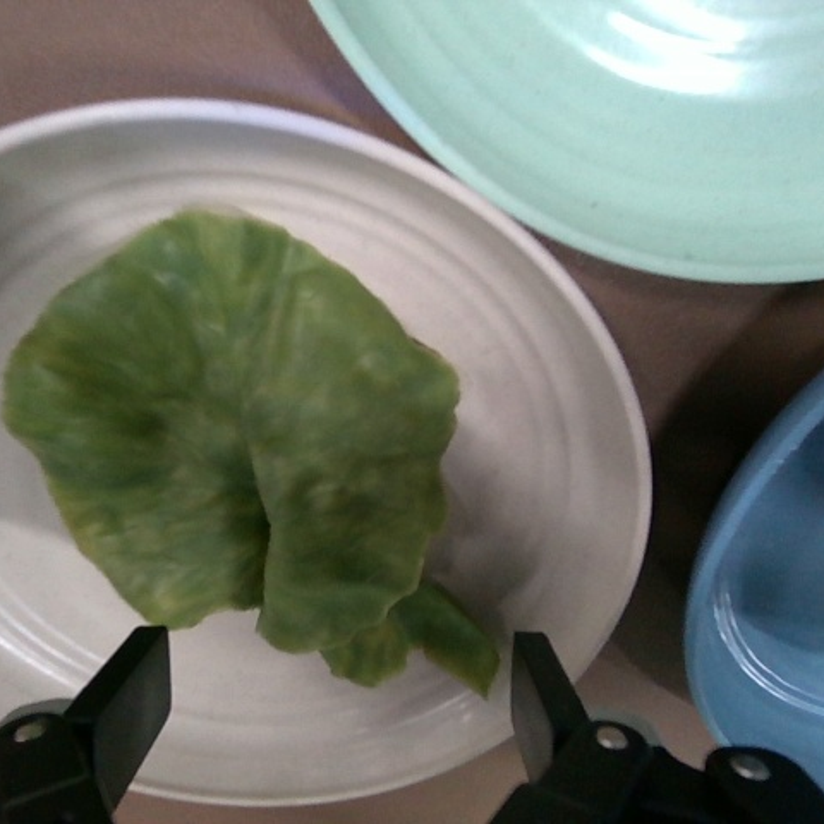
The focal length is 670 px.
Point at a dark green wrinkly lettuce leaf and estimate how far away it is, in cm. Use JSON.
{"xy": [230, 416], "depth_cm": 14.7}
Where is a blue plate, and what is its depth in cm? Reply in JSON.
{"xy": [814, 548], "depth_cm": 18.4}
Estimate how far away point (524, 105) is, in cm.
12.1
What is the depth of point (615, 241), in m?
0.126
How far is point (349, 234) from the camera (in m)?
0.137
